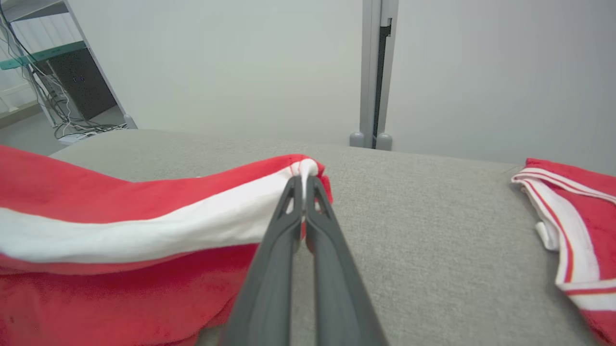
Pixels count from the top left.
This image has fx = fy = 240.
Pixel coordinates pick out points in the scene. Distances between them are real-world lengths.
distance from point <408, 75> to point <340, 161> - 328 mm
point <47, 77> depth estimate - 1354 mm
depth order point <475, 139> vs point <567, 255> - farther - Point <475, 139>
camera depth of point <408, 75> - 515 mm
